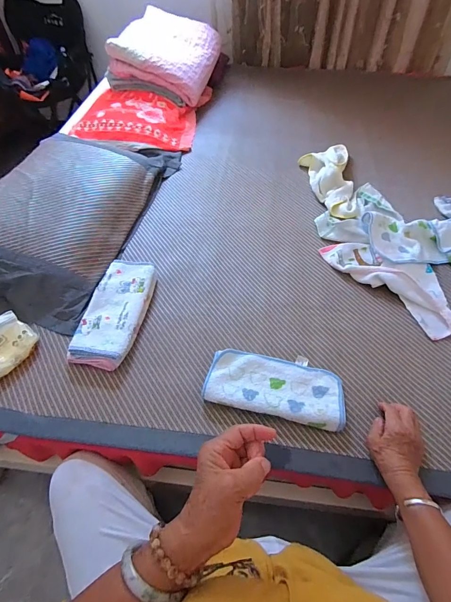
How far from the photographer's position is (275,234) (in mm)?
924

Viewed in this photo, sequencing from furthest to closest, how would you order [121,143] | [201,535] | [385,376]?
[121,143] > [385,376] > [201,535]

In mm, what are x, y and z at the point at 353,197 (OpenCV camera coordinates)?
(376, -303, 957)

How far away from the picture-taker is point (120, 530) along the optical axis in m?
0.53

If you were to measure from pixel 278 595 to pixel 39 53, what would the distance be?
7.464 feet

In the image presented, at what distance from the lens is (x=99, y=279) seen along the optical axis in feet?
2.51

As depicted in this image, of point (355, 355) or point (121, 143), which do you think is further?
point (121, 143)

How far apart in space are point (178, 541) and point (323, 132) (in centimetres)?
134.6

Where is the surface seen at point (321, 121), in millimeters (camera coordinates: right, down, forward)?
(388, -730, 1324)

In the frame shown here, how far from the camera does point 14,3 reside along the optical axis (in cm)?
163.1

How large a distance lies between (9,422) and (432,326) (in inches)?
34.37

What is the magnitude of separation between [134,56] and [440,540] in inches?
60.82

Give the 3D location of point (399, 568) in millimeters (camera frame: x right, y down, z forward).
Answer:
(272, 416, 507)

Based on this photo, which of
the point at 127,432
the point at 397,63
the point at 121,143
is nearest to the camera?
the point at 127,432

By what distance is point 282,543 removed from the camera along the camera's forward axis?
19.91 inches

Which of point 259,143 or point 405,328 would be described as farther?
point 259,143

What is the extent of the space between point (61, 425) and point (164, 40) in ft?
4.92

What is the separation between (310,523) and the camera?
0.85 metres

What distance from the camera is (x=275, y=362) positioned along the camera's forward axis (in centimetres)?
65.3

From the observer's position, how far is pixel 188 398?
2.069 ft

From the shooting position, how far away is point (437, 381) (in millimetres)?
656

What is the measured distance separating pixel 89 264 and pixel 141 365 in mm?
284
